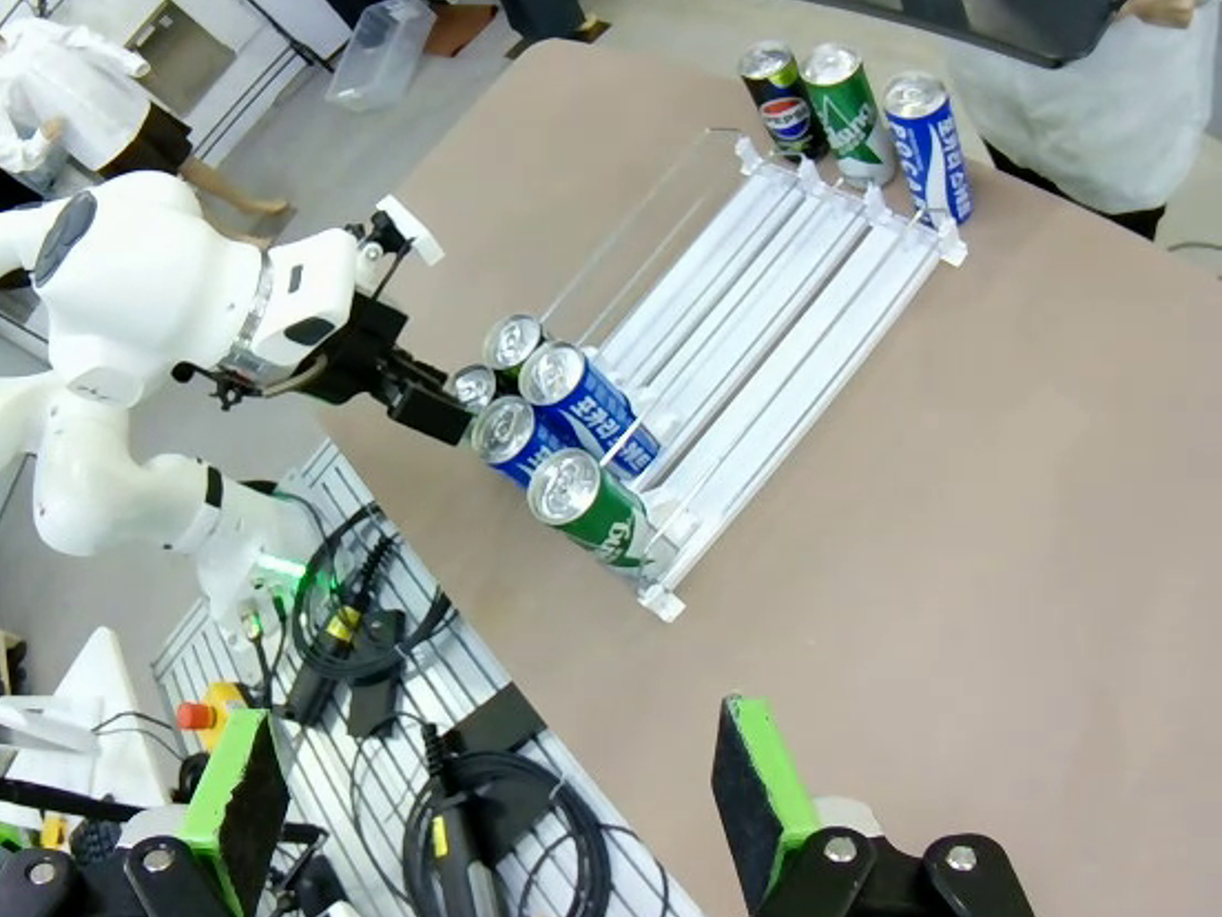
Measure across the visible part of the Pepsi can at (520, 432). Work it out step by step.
True size ≈ 4.7 cm
Opposite edges: (490, 463), (539, 415)
Apparent size = √((539 - 490)² + (463 - 415)²) = 69 px
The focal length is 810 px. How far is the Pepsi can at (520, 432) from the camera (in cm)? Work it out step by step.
Depth = focal length · true size / apparent size = 810 · 4.7 / 69 = 55.2 cm
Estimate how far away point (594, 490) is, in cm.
49.6
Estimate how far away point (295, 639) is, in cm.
95.9
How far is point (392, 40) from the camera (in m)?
3.081
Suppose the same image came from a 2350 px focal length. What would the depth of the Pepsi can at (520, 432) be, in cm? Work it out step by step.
Depth = focal length · true size / apparent size = 2350 · 4.7 / 69 = 160.1 cm
